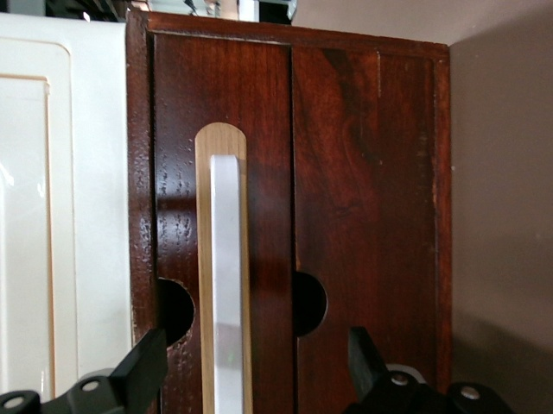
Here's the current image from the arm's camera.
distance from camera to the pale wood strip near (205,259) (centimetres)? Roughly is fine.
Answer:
19 cm
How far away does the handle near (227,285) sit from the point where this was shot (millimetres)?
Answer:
164 mm
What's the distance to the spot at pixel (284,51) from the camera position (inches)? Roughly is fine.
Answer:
8 in
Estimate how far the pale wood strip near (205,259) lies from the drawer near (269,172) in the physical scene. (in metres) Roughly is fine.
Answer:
0.06 m
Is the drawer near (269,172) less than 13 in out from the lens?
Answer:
yes
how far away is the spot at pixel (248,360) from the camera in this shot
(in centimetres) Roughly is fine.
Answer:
19 cm
